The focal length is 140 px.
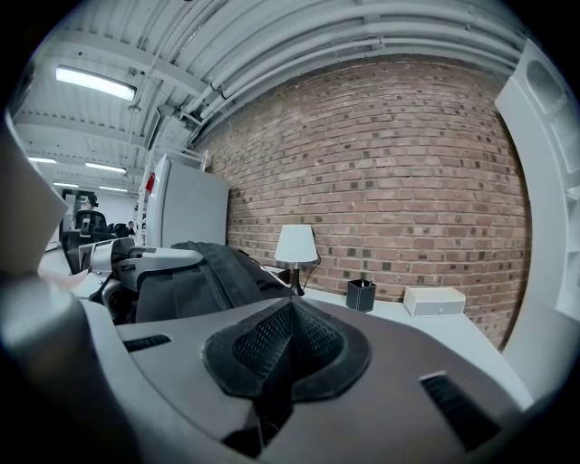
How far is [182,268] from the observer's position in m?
0.142

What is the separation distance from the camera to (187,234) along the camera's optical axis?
79.2 cm

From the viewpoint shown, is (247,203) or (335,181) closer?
(335,181)

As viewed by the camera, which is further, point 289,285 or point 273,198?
point 273,198

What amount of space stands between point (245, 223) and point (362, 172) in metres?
0.885

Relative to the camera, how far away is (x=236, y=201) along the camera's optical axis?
1122 millimetres

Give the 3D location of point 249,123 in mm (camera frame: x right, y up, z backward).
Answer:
(-410, 1054, -1119)

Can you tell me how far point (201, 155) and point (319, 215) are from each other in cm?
161.0

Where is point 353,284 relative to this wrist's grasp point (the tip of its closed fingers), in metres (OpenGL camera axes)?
(0.283, -0.184, -0.443)

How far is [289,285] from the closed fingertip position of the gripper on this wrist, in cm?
74.0

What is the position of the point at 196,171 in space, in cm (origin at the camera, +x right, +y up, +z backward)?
(-67.5, 41.7, -81.5)

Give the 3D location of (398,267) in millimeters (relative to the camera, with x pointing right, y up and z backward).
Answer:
(514, -180, -548)

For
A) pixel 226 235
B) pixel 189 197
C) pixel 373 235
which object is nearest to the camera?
pixel 373 235

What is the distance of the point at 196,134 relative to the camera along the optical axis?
159.3 centimetres

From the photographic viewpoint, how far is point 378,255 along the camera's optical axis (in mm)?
599

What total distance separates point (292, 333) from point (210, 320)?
62mm

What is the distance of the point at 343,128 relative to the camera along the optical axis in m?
0.687

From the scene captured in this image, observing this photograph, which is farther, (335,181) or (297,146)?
(297,146)

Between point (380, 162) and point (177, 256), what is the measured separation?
848mm

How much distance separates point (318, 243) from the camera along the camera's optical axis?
757mm

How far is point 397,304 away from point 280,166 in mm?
1061

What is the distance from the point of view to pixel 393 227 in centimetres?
56.8

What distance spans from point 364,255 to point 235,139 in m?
1.551

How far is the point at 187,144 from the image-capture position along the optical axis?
1758mm

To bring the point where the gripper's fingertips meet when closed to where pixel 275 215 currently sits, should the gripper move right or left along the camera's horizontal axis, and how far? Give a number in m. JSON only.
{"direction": "left", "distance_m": 0.102}

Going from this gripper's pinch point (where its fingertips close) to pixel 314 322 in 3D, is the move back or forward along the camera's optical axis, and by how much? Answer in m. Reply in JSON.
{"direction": "back", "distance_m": 0.032}

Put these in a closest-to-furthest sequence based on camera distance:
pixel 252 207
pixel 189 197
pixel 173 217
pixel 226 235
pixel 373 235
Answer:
pixel 373 235, pixel 173 217, pixel 189 197, pixel 252 207, pixel 226 235
